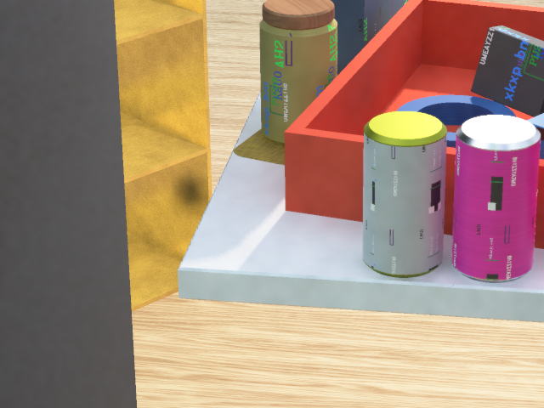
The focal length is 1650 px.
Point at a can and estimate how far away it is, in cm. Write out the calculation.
Pixel: (495, 198)
Edges: (492, 282), (499, 115)
Size in the image = √((499 - 492)² + (282 - 115)²) = 167 px
Real size ≈ 13.4 cm
Depth = focal length · real size / size in the image = 1650 · 13.4 / 167 = 132.4 cm
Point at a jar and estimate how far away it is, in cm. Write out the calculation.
Pixel: (294, 59)
Edges: (260, 73), (337, 73)
Size in the image = 337 - 260 = 77 px
Real size ≈ 7.2 cm
Depth = focal length · real size / size in the image = 1650 · 7.2 / 77 = 154.3 cm
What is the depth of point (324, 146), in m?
1.41
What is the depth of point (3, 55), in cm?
153.1
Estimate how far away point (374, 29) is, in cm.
173.6
